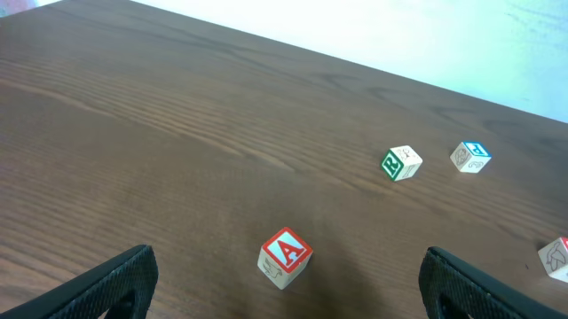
Input: How far must the fingertips go to be at the wooden letter block at (470,156)? In centimeters, please.
Output: 36.0 cm
